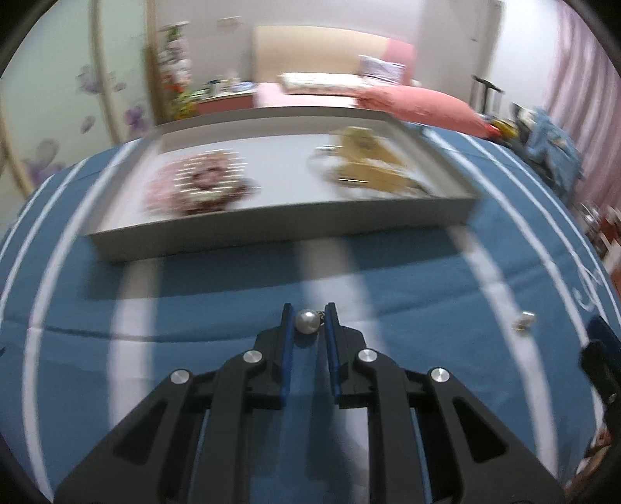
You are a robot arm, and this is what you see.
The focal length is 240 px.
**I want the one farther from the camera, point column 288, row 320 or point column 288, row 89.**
point column 288, row 89

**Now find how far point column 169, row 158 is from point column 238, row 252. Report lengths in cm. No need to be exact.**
18

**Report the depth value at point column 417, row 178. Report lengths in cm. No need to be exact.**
23

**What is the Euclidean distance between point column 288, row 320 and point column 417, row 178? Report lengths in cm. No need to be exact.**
20

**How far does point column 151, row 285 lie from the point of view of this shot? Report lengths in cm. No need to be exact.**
13

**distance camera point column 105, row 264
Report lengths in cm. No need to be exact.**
13

